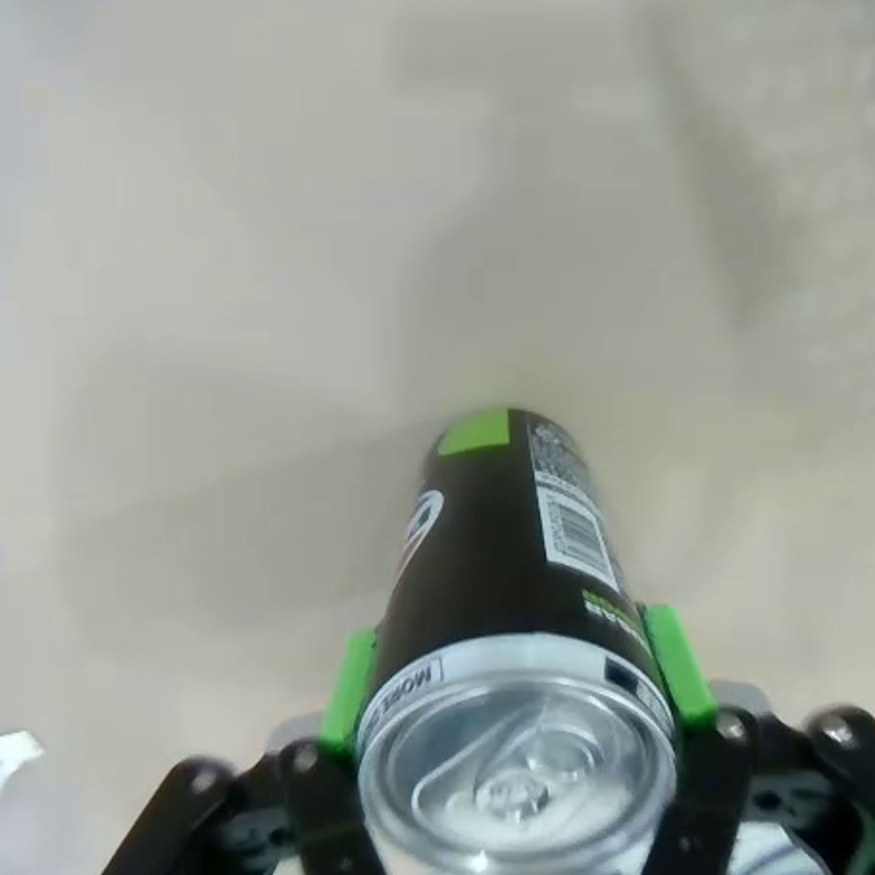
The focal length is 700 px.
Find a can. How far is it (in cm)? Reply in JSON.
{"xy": [516, 725], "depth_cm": 10.4}
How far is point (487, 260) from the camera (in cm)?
20.5
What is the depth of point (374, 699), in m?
0.110
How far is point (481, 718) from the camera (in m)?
0.104
